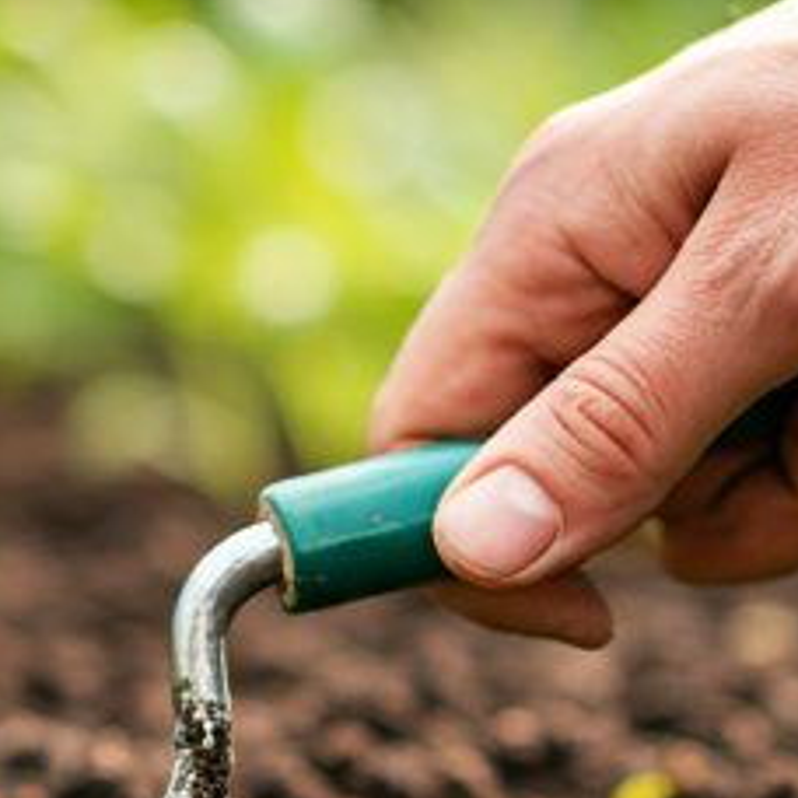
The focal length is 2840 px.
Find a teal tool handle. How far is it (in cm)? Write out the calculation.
Location: (400, 516)
Edge pixels: (281, 544), (792, 390)
Size in the image = √((792 - 281)² + (544 - 390)²) = 534 px
Real size ≈ 9.9 cm
Depth = focal length × real size / size in the image = 2840 × 9.9 / 534 = 52.7 cm
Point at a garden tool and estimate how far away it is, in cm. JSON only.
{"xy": [306, 572], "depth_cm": 52.2}
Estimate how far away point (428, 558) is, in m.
0.53
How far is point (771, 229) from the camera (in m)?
0.53
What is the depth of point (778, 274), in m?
0.53
